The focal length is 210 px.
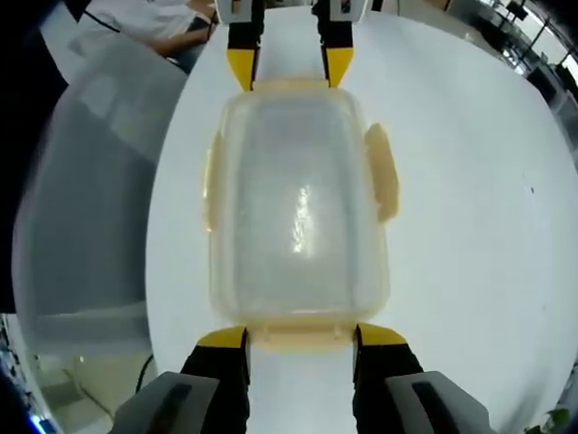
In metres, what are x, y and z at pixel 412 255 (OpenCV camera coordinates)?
(0.122, 0.037, 0.183)

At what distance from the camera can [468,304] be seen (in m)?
0.16

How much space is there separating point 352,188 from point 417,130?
0.466 ft

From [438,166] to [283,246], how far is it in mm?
201

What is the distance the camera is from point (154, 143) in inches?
10.63

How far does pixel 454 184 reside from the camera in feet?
0.64

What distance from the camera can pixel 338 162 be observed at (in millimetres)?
179

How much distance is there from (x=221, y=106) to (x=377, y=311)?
0.985ft

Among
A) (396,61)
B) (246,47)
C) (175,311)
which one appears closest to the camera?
(246,47)

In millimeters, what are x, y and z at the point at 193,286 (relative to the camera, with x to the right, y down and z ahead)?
(-100, 71, 197)

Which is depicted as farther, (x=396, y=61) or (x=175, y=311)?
(x=396, y=61)

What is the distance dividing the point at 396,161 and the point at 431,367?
0.24m

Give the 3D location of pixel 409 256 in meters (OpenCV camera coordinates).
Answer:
(0.118, 0.038, 0.183)

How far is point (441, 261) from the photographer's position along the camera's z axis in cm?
17.7

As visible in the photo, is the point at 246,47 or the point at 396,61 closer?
the point at 246,47

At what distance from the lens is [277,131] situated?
18.9 centimetres

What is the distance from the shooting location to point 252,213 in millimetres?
172

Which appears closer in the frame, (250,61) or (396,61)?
(250,61)

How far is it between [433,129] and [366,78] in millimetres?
117

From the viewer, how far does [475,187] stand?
190 millimetres

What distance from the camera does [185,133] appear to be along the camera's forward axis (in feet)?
0.79

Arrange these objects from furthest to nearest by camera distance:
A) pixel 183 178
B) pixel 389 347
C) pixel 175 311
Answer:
pixel 183 178, pixel 175 311, pixel 389 347

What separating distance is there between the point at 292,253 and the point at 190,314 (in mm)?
133
